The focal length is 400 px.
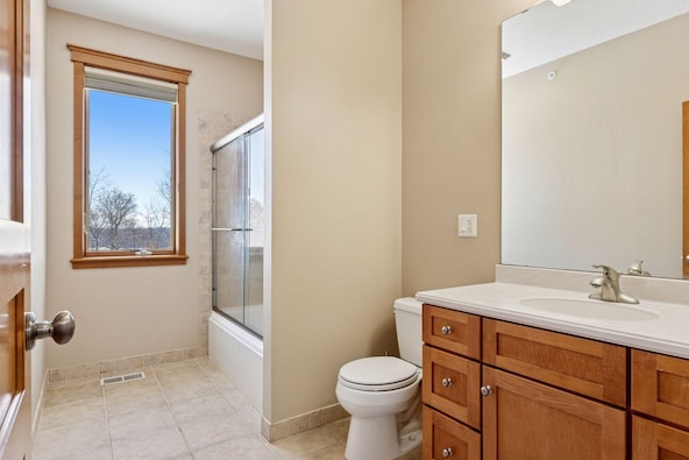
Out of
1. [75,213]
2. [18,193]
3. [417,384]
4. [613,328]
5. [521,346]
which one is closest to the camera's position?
[18,193]

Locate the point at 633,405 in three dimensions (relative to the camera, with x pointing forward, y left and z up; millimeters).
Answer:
(1004, -740, -450)

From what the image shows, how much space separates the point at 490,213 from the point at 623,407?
1.10m

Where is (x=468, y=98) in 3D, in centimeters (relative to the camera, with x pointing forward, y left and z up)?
(209, -65, 69)

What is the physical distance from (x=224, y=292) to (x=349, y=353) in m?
1.42

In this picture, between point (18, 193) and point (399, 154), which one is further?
point (399, 154)

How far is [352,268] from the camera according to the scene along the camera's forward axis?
235 cm

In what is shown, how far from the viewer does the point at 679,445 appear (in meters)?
0.92

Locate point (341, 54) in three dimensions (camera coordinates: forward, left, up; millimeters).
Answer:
(2300, 17, 1013)

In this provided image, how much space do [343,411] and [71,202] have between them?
7.98 ft

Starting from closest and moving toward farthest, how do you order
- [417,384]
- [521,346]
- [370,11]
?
[521,346], [417,384], [370,11]

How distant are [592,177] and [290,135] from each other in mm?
1431

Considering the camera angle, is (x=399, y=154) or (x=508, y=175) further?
(x=399, y=154)

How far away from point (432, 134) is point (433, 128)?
33 mm

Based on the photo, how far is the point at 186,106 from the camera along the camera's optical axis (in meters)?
3.32

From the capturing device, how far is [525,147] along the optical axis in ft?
6.10

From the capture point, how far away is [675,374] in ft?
3.09

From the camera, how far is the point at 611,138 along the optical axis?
1587 millimetres

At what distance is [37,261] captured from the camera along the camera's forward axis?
2272 millimetres

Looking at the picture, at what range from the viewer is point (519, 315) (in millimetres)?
1260

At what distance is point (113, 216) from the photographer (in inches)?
124

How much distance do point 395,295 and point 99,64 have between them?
2.76 m

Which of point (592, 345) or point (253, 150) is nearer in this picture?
point (592, 345)
